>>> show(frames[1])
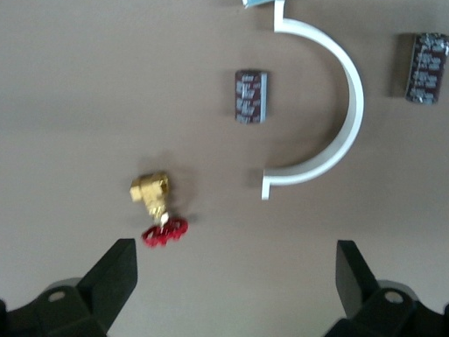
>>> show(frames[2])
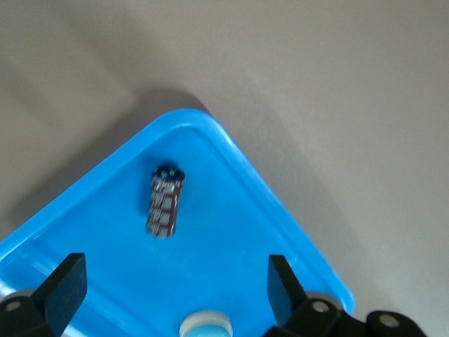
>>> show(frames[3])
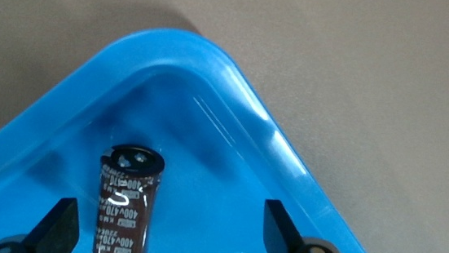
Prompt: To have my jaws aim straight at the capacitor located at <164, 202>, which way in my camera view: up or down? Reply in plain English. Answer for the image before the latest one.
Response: Shift up.

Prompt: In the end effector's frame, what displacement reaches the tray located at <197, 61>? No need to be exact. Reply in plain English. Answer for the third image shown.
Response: 0.01 meters to the right, 0.08 meters up and 0.04 meters back, gripper frame.

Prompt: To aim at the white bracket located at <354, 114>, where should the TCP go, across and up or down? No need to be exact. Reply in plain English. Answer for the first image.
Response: Needs 0.10 meters to the right and 0.06 meters up to point at the white bracket located at <354, 114>.

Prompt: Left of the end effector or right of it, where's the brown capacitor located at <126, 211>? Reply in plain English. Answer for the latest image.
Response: Left.

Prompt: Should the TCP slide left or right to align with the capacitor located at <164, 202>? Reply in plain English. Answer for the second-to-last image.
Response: Hmm, left.

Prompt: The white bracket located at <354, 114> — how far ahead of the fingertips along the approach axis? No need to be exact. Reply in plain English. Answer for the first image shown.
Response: 0.17 meters in the pointing direction.

